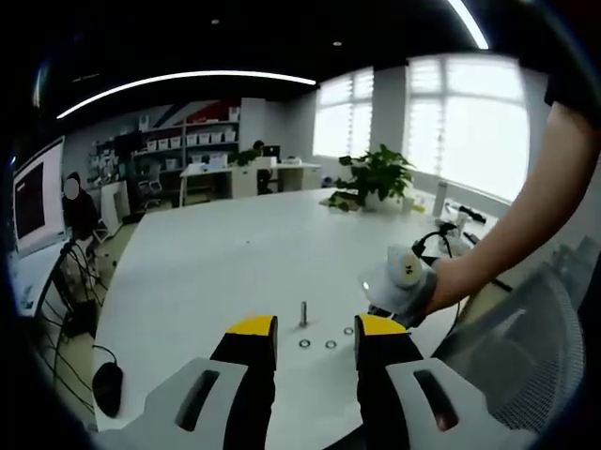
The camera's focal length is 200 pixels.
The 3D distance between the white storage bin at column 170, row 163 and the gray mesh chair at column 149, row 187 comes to 103.2 centimeters.
